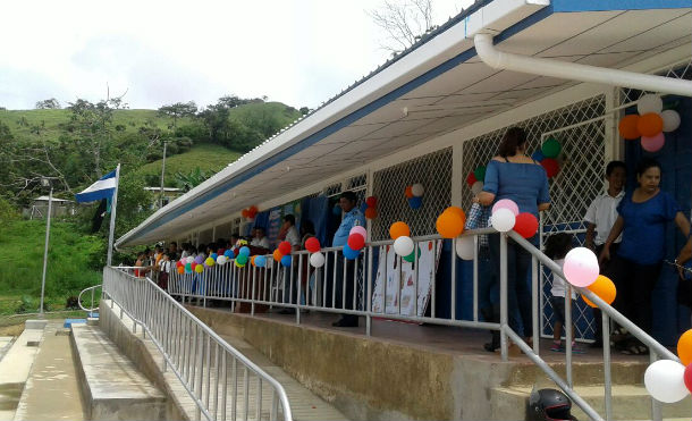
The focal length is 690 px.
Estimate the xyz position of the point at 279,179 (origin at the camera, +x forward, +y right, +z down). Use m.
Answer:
(10.12, -0.98, -0.45)

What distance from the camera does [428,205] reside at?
8.09 metres

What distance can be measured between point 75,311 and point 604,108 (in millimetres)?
26374

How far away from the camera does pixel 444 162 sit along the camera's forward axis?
7.79 metres

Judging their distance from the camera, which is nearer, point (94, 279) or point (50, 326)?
point (50, 326)

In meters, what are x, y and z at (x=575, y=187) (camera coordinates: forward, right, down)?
(5.91, 1.97, -0.20)

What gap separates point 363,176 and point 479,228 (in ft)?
17.2

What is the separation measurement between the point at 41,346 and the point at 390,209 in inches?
438

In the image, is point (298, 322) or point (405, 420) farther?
point (298, 322)

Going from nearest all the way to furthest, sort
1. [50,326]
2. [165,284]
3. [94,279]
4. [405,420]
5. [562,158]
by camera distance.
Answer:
[405,420], [562,158], [165,284], [50,326], [94,279]

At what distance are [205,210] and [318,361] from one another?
8.90m

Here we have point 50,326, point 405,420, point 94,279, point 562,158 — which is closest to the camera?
point 405,420

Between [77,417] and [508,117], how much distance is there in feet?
19.7

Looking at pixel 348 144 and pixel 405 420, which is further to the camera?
pixel 348 144

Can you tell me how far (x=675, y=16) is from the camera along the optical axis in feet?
12.9

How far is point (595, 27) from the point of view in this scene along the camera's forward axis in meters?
3.93

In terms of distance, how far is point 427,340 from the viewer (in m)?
5.37

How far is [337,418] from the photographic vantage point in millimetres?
5582

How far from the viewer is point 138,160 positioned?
46.2 m

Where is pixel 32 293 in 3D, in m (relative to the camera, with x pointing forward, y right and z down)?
(34.78, -15.88, 4.19)

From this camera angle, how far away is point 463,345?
503cm

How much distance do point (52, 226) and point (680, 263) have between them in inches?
1850

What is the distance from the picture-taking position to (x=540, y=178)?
4527mm
